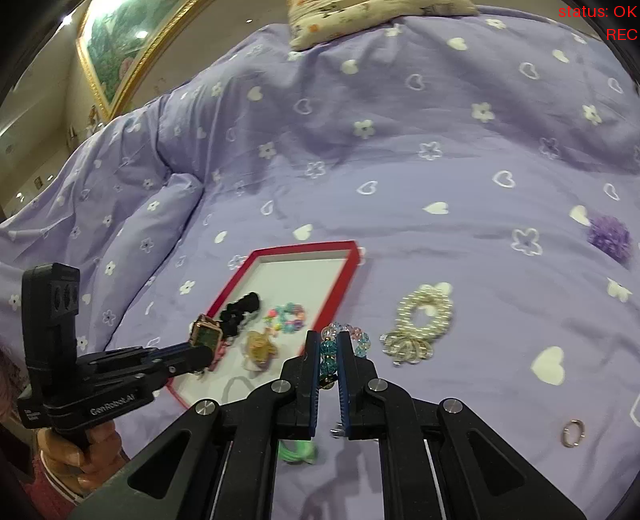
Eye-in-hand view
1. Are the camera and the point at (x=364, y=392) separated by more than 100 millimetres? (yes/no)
no
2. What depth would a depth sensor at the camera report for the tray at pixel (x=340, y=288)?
295 millimetres
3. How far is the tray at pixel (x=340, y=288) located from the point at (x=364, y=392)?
222 millimetres
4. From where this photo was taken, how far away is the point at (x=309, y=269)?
375 millimetres
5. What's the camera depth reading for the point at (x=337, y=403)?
208 millimetres
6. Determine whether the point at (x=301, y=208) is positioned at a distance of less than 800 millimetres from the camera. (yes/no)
yes
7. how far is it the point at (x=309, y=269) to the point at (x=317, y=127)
318 millimetres
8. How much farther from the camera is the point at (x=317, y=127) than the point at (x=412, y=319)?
222 millimetres
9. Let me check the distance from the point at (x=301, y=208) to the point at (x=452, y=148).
322 millimetres
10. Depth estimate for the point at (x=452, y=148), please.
365 millimetres
